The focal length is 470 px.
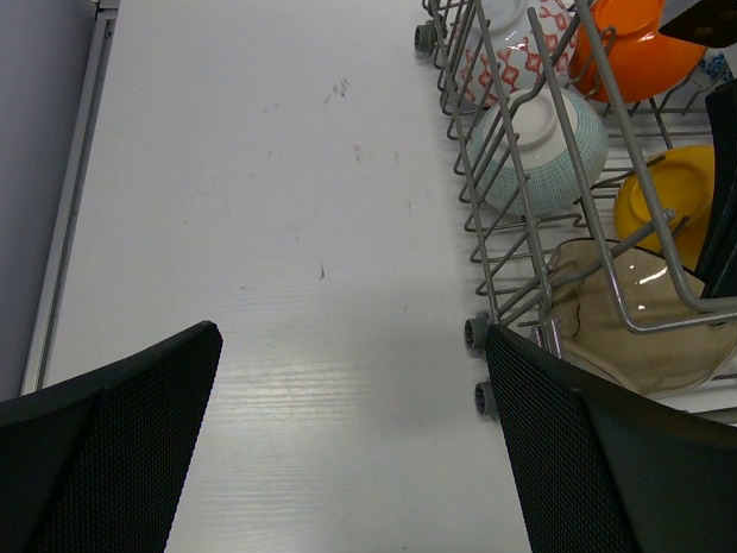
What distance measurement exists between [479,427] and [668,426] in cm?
32.1

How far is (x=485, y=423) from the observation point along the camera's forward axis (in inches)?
14.76

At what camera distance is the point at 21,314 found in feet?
1.30

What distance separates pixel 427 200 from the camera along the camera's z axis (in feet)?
1.48

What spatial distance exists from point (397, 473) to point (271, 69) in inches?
16.65

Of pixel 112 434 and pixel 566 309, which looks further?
pixel 566 309

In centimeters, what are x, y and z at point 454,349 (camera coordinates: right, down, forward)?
(7.4, 6.2, 39.7)

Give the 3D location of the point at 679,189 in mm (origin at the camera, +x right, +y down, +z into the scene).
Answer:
(229, -64, 339)

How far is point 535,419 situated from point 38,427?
0.317 feet

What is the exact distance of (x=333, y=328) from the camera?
39.9 centimetres

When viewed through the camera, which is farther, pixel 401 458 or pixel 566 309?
pixel 401 458

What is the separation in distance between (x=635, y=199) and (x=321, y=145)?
287mm

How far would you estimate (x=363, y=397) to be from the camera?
37.8cm

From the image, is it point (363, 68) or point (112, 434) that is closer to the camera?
point (112, 434)

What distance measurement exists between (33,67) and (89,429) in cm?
50.2

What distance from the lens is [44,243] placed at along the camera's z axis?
42.6 centimetres

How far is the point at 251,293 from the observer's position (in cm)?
40.6

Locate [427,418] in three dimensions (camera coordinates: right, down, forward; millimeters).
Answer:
(47, 114, 375)

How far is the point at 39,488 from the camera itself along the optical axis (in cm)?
7.0

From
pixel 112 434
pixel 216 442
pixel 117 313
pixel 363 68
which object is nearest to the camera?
pixel 112 434

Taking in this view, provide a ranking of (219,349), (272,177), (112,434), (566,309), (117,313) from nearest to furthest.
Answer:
1. (112,434)
2. (219,349)
3. (566,309)
4. (117,313)
5. (272,177)

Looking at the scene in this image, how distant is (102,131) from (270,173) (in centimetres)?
17.6

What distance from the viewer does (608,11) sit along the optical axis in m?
0.41
